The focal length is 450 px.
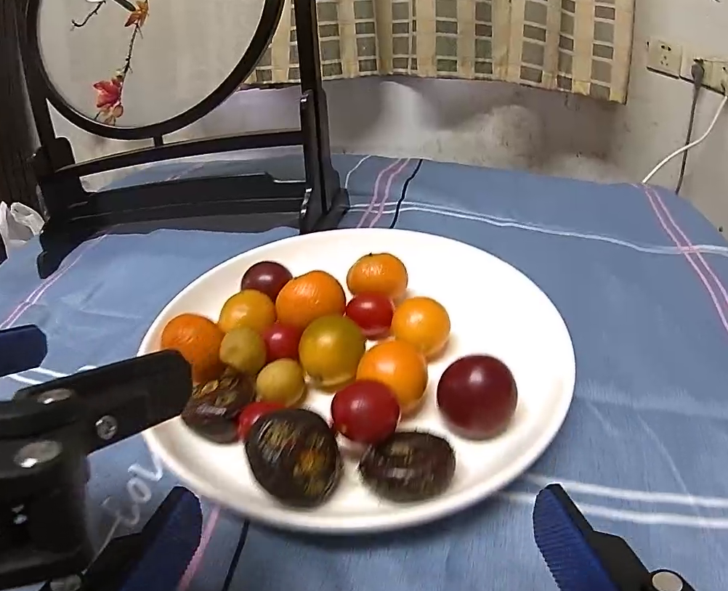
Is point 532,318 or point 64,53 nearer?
point 532,318

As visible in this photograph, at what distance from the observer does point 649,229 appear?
425mm

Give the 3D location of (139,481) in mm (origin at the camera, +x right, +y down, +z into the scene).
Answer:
(-122, 96, 204)

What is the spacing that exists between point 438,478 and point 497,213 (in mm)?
351

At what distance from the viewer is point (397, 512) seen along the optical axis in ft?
0.503

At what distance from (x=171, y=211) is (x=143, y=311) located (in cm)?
15.2

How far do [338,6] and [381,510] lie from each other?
3.044 feet

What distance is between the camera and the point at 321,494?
6.99 inches

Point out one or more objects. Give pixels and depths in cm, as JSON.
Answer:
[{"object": "white plate", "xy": [541, 339], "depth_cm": 25.4}, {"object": "black-framed round bird screen", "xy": [163, 12], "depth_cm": 33.6}]

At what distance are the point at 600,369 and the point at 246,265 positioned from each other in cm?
26.4

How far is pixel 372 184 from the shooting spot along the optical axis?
52.7cm

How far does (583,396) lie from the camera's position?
242 millimetres

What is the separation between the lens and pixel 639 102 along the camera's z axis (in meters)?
0.824

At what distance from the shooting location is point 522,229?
1.416ft

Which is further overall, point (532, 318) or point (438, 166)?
point (438, 166)

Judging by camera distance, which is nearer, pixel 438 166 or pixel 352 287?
pixel 352 287

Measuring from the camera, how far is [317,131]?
1.246 feet

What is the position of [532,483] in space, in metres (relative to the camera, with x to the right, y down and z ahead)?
(0.084, 0.091, 0.195)
